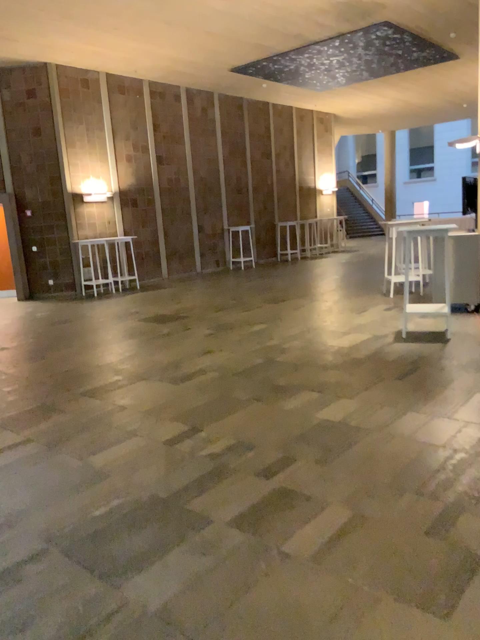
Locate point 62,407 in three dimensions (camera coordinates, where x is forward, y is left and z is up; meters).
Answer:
(4.31, 1.43, -0.77)

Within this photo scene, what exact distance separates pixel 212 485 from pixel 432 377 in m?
2.33

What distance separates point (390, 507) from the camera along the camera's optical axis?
8.48 feet

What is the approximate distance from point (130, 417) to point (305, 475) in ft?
5.13

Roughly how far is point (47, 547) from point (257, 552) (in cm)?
97

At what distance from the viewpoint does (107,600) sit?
82.2 inches

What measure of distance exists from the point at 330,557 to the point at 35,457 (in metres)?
2.07

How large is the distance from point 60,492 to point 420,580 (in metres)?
1.90

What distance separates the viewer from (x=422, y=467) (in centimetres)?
294

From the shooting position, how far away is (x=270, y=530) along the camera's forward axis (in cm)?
248

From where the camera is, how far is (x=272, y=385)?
4.50 meters

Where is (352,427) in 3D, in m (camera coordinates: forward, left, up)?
(3.54, -0.76, -0.76)

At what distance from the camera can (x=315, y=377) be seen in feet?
15.2

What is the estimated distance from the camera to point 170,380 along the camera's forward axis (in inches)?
189

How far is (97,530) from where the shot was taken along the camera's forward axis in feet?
8.36

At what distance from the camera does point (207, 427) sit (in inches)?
146

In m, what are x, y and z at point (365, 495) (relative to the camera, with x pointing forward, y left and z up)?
(2.71, -0.64, -0.93)
